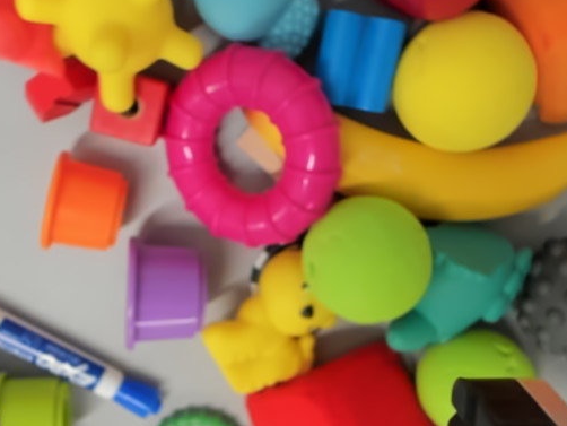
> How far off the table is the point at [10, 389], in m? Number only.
0.031
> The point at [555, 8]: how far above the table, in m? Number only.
0.046
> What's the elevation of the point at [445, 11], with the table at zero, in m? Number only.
0.049
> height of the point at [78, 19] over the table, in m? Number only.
0.059
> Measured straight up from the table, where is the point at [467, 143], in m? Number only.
0.041
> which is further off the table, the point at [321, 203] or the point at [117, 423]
point at [321, 203]
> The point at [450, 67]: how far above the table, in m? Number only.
0.049
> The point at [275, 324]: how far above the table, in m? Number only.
0.031
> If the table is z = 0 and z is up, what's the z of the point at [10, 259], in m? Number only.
0.000
